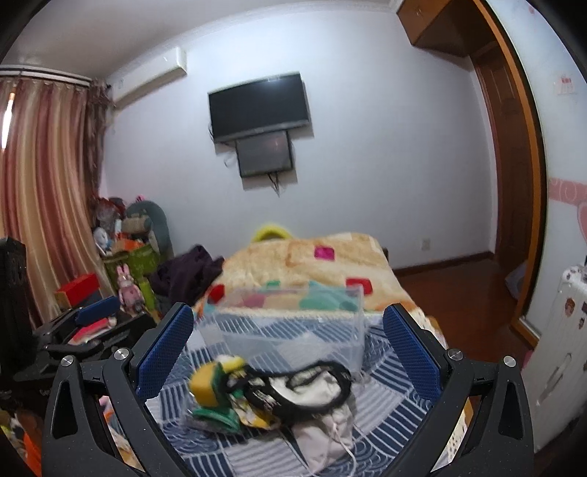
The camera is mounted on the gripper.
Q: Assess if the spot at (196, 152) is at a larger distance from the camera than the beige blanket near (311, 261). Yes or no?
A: yes
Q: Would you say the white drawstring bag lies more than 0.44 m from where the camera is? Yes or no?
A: no
